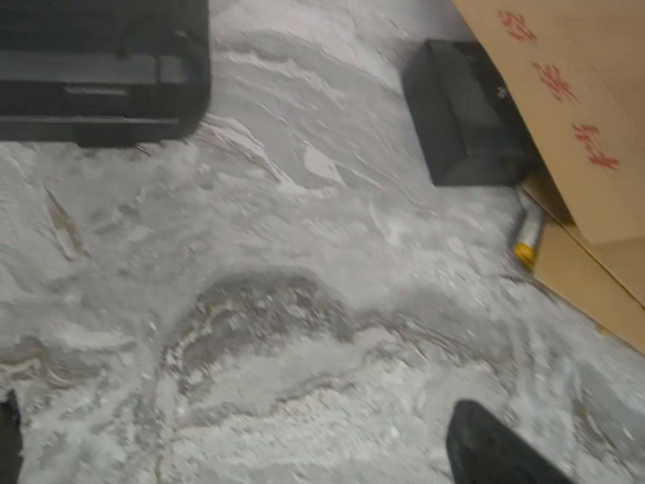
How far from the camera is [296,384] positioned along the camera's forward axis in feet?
0.911

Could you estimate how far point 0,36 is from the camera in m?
0.212

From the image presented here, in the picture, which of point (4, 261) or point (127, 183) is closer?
point (4, 261)

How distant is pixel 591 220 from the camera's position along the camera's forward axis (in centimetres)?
35.0

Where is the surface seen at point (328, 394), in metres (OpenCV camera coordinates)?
(0.000, 0.081, 0.282)

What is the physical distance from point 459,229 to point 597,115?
0.524 ft

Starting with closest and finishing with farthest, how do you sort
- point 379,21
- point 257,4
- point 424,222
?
point 424,222, point 257,4, point 379,21

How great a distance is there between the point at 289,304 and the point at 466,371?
11.5 centimetres

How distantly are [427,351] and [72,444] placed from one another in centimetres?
21.3

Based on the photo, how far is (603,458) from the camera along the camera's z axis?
32.3 centimetres

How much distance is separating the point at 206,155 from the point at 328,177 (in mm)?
91

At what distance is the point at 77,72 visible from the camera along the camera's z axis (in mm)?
220

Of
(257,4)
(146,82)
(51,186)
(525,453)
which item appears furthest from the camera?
(257,4)

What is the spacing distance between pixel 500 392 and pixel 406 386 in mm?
60

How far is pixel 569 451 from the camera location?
0.318 metres

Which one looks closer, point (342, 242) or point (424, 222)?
point (342, 242)

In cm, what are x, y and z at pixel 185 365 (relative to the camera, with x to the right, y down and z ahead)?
(-8.0, 6.5, 26.0)

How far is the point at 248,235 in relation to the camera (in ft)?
0.988

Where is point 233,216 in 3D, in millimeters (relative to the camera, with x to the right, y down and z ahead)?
(-62, -17, 302)

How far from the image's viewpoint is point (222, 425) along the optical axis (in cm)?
25.7

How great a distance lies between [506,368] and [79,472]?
258 mm

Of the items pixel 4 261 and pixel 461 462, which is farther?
pixel 4 261

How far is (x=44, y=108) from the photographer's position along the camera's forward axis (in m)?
0.222
